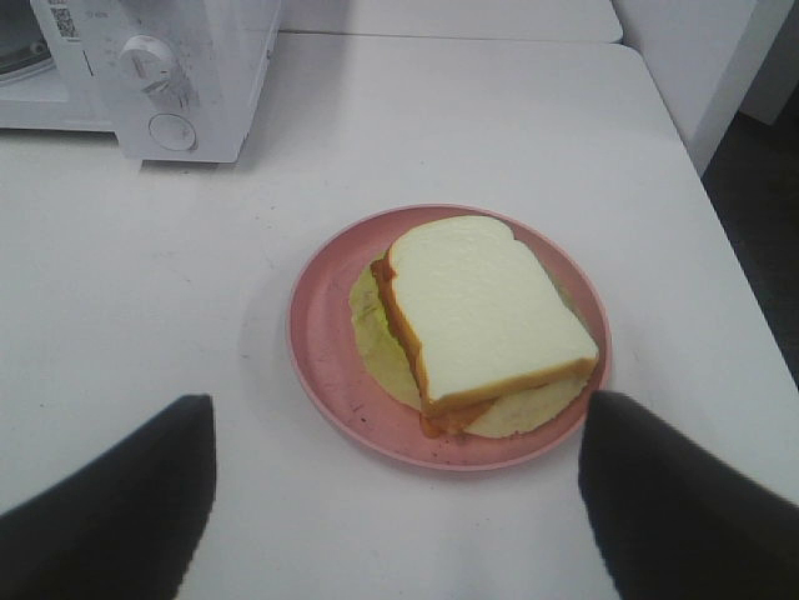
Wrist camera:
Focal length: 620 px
Starting at the sandwich in the picture, which horizontal direction leads toward the round button located at 170,130, left or right?
left
Which direction, right or left from the camera's perspective, does the sandwich travel if someone pushes it directly away from the round button located at 170,130?
right
Would the round button located at 170,130 fit inside a box that only just holds the sandwich?
yes
Suppose a haze effect is added that grows stronger toward the bottom of the picture; which of the sandwich or the round button located at 170,130 looks hazier?
the sandwich
